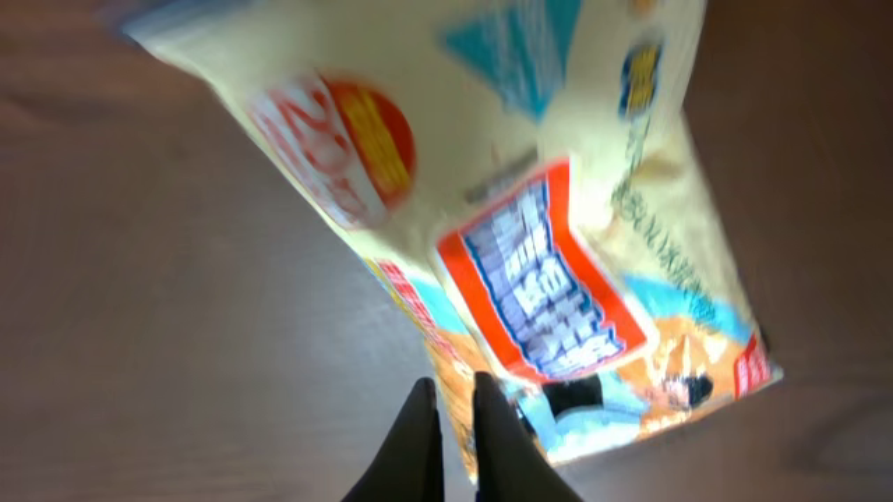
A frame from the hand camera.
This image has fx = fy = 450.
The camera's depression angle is 69°.
